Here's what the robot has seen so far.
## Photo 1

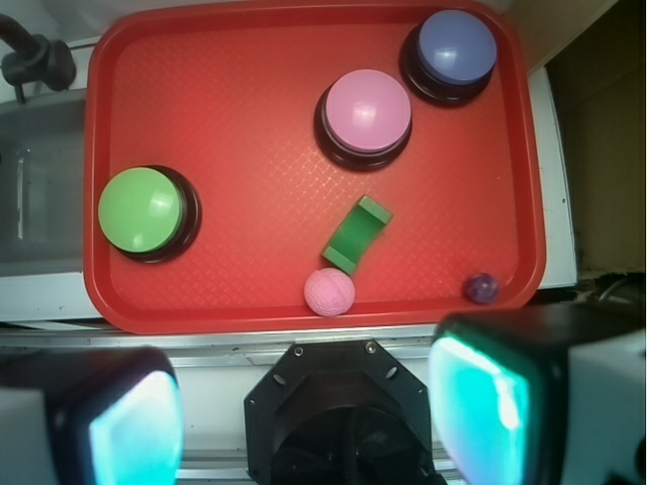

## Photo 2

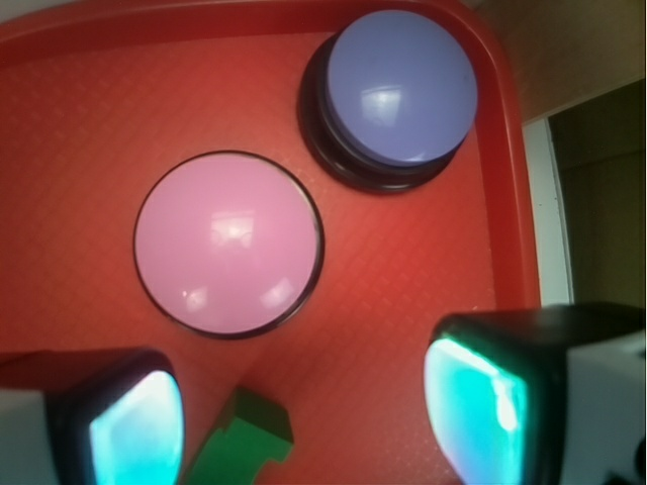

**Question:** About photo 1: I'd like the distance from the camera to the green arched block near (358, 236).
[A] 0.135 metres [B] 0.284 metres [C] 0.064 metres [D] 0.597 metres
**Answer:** [B] 0.284 metres

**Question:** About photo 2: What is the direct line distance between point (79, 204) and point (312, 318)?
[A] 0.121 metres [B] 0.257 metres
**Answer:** [A] 0.121 metres

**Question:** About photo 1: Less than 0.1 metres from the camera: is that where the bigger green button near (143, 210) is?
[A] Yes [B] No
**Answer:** [B] No

